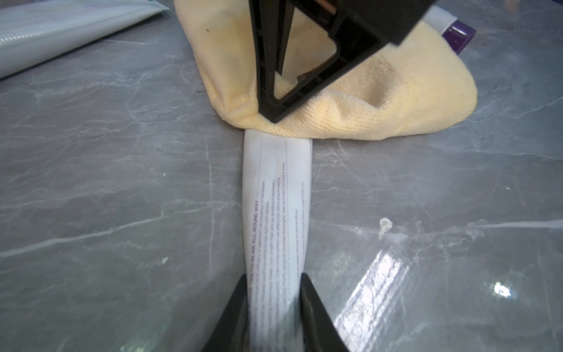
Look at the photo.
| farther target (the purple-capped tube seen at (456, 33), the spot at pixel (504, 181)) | purple-capped tube seen at (456, 33) |
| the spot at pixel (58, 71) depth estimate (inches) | 5.8 |
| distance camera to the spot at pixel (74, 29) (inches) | 5.8 |
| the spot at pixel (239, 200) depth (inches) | 4.7 |
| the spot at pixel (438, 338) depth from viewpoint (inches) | 3.9 |
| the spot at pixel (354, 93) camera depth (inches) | 5.2 |
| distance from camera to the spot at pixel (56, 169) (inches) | 4.6 |
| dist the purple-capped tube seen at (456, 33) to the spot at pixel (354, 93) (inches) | 5.3 |
